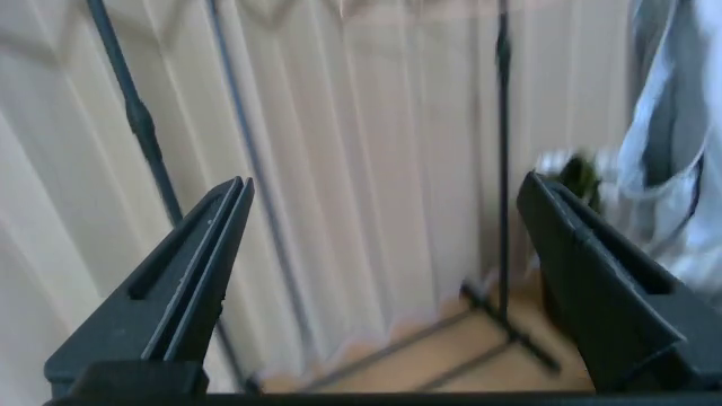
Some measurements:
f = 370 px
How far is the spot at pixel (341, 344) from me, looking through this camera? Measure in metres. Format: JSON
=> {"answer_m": 1.163}
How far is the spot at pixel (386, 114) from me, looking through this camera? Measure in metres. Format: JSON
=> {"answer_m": 0.963}
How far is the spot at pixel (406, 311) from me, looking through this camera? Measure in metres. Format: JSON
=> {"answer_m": 1.225}
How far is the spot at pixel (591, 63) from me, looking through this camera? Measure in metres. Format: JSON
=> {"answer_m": 1.148}
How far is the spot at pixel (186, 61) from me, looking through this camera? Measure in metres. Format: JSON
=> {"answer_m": 0.764}
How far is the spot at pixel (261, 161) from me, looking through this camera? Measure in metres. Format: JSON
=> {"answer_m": 0.858}
